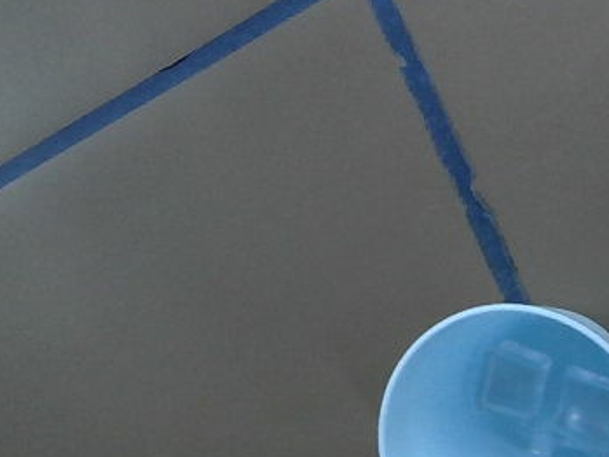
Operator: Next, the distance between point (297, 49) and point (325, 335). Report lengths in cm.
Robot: 11.8cm
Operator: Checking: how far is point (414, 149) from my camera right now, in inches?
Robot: 12.3in
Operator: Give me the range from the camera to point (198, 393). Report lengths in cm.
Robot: 35.6cm
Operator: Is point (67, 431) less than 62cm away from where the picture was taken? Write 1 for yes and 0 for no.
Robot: 1
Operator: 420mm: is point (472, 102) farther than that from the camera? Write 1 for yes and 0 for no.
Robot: 0
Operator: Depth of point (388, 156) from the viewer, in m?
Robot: 0.317m
